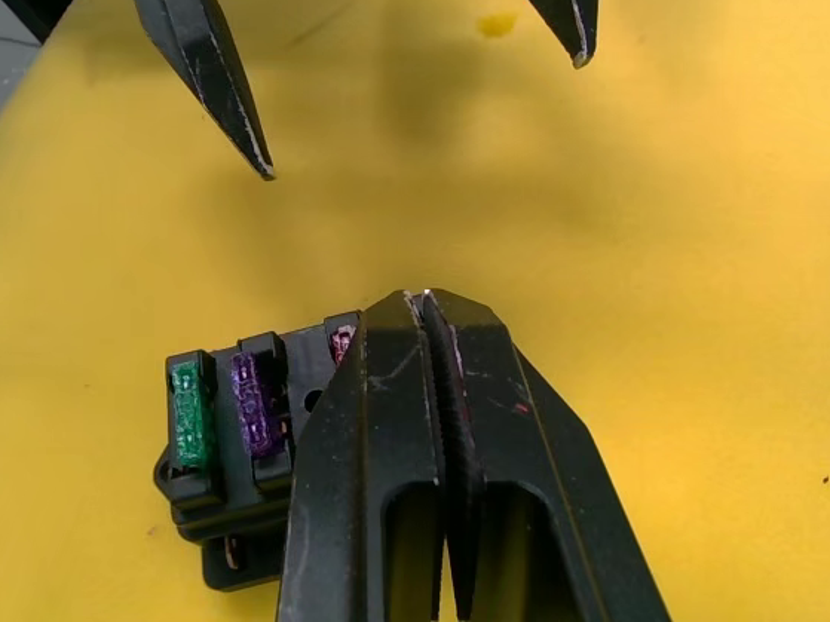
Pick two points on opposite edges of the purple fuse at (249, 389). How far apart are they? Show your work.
Real size ~ 2.1 cm
Opposite edges: (240, 353), (267, 455)
Size in the image = sqrt((267 - 240)**2 + (455 - 353)**2) = 106 px
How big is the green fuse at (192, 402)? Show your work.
Real size ~ 2.1 cm
Opposite edges: (190, 363), (196, 468)
Size in the image = sqrt((196 - 190)**2 + (468 - 363)**2) = 105 px
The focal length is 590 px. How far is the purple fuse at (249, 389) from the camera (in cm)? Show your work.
Distance = focal length * real size / size in the image = 590 * 2.1 / 106 = 11.7 cm
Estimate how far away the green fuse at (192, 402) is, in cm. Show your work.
Distance = focal length * real size / size in the image = 590 * 2.1 / 105 = 11.8 cm
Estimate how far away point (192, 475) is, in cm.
11.2
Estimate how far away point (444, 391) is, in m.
0.072
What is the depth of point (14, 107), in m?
0.234
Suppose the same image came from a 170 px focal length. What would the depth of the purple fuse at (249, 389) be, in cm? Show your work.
Distance = focal length * real size / size in the image = 170 * 2.1 / 106 = 3.4 cm
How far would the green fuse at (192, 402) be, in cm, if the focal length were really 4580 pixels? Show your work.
Distance = focal length * real size / size in the image = 4580 * 2.1 / 105 = 91.6 cm
